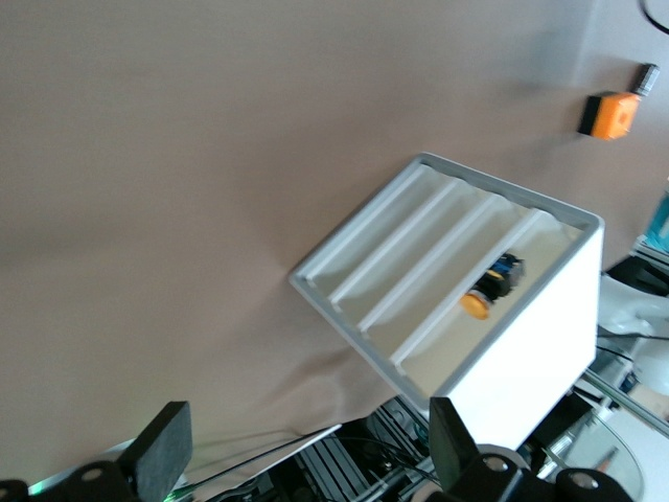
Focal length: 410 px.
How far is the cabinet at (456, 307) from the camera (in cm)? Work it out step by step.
Actual span ≈ 28.4 cm
Endpoints: (385, 379), (562, 202)
Span in pixels = √((562 − 385)² + (379 − 202)²) = 250 px
Distance = focal length × actual span / span in pixels = 410 × 28.4 / 250 = 46.6 cm
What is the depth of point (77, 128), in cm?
36.9
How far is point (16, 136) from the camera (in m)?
0.348
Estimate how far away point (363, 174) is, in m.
0.581
